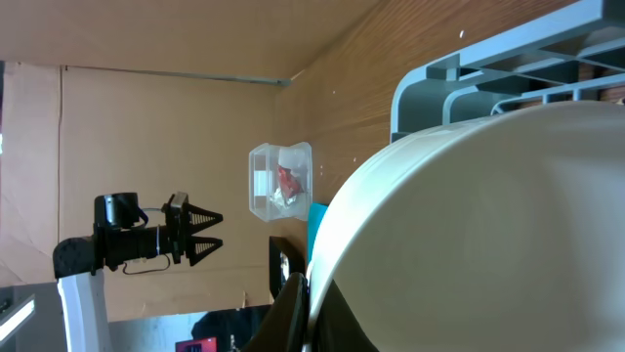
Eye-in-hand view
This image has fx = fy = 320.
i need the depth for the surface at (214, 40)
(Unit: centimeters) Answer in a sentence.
The surface at (214, 40) has a depth from the camera of 63.7 centimeters.
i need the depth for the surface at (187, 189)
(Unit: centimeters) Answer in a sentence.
The surface at (187, 189) has a depth from the camera of 104.7 centimeters.
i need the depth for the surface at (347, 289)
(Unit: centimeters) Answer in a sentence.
The surface at (347, 289) has a depth from the camera of 12.0 centimeters.
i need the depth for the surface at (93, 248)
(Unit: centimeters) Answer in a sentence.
The surface at (93, 248) has a depth from the camera of 54.6 centimeters.
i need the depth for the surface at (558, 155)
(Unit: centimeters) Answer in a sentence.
The surface at (558, 155) has a depth from the camera of 10.8 centimeters.
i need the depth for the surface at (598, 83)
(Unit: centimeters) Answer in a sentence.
The surface at (598, 83) has a depth from the camera of 18.3 centimeters.
